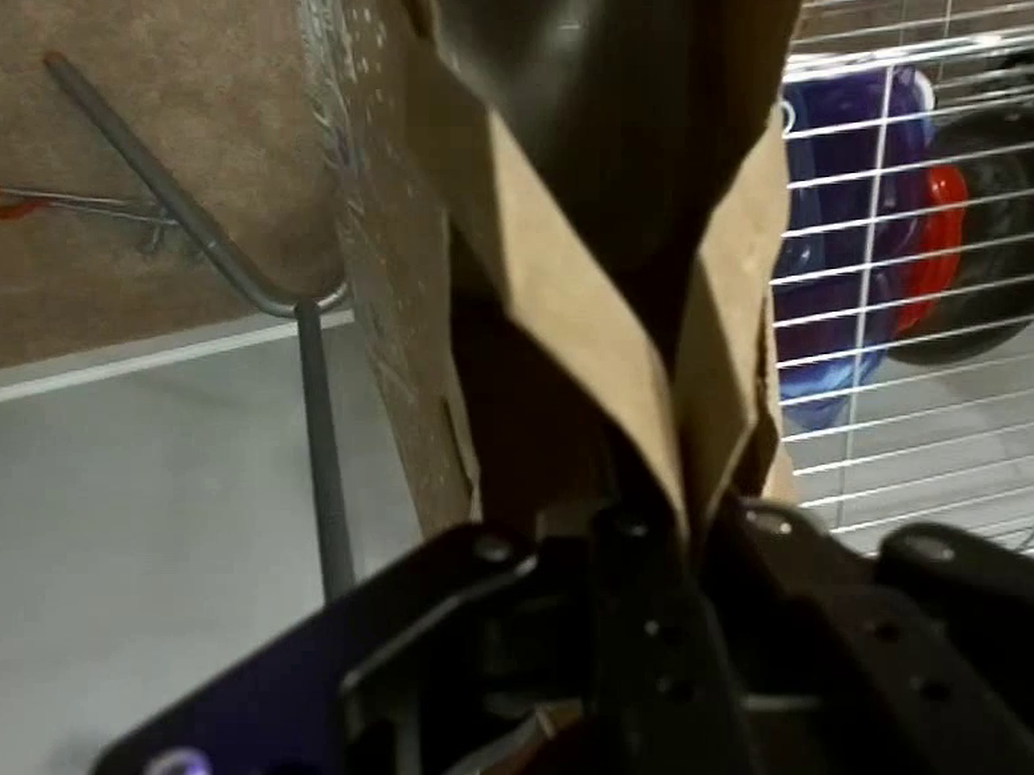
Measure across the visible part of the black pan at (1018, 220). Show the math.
Real size ≈ 22.9 cm
Edge pixels: (984, 350), (1028, 103)
Apparent size = √((1028 - 984)² + (350 - 103)²) = 251 px
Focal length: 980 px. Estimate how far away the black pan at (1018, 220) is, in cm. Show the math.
Depth = focal length · real size / apparent size = 980 · 22.9 / 251 = 89.4 cm
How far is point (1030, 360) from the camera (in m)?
1.155
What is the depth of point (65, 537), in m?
1.187
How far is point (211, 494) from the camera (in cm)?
122.0
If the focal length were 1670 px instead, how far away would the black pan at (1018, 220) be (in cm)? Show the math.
Depth = focal length · real size / apparent size = 1670 · 22.9 / 251 = 152.4 cm
